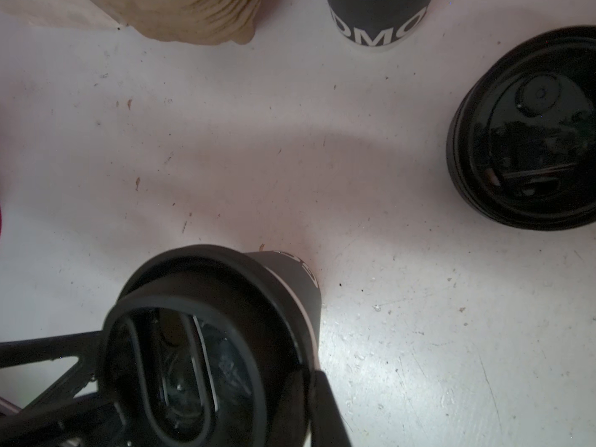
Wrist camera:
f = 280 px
Is the surface at (539, 207) in excess of 0.27 metres from the lens?
A. Yes
B. No
Answer:
B. No
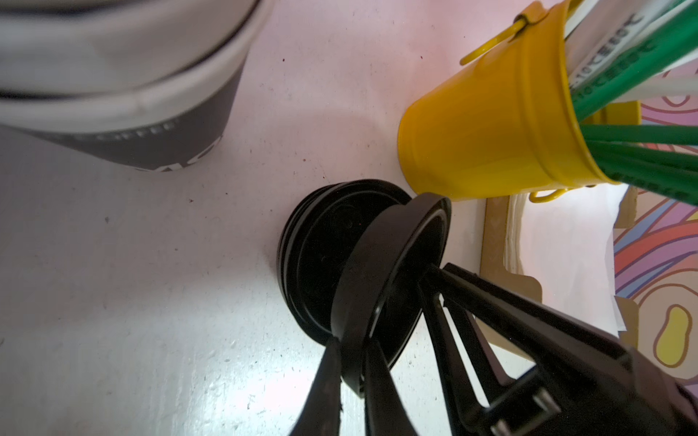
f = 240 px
Is the surface at (344, 193) in excess of 0.2 metres from the lens?
A. No
B. Yes
Answer:
A. No
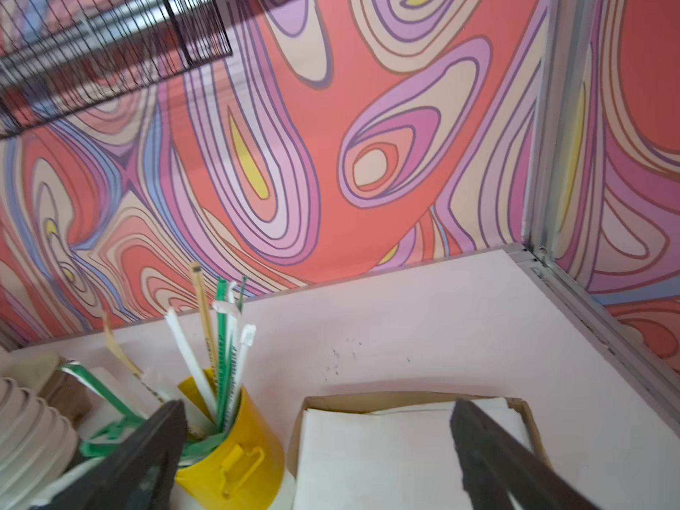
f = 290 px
Is the straw pot at (233, 450) in excess of 0.6 metres from the lens?
A. Yes
B. No
Answer:
B. No
